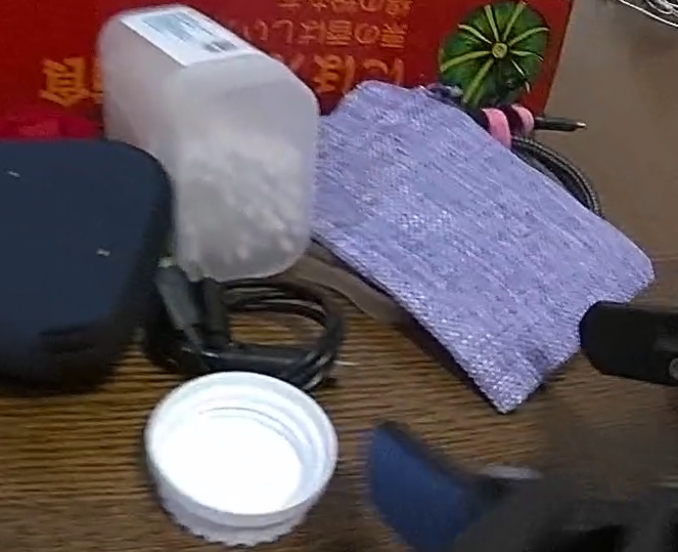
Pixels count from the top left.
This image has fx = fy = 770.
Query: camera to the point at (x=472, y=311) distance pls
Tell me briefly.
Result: I'd say 8.7 inches.
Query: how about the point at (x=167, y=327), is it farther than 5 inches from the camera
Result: Yes
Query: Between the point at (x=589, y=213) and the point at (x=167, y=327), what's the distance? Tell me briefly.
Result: Roughly 6.2 inches.
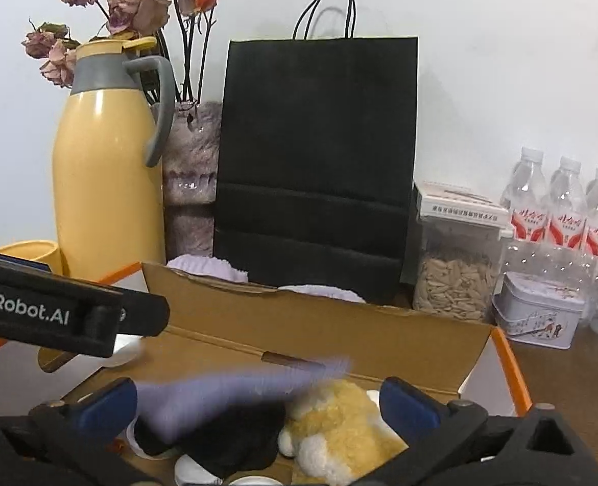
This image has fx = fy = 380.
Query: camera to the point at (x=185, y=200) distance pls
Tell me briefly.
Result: I'd say 20.1 inches.
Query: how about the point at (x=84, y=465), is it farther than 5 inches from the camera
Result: No
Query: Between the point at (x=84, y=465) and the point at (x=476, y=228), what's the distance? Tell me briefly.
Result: Roughly 16.2 inches.
